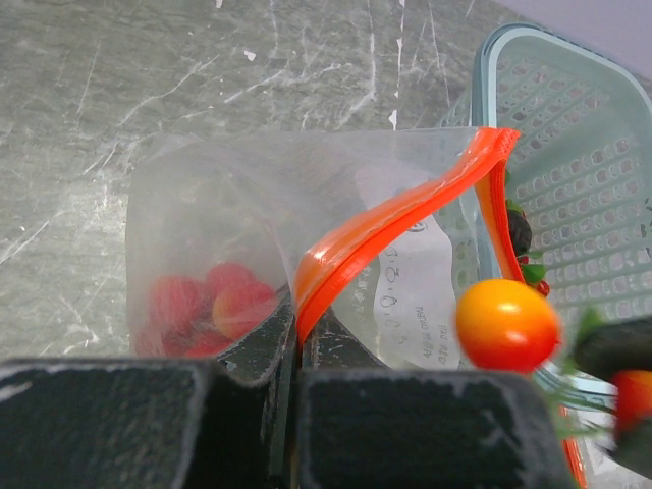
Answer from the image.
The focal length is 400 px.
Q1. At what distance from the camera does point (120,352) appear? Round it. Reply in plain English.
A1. The scene depth at point (120,352) is 0.31 m.

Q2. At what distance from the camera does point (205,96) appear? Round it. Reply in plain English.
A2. The scene depth at point (205,96) is 0.40 m.

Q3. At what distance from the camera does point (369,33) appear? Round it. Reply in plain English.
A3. The scene depth at point (369,33) is 0.50 m.

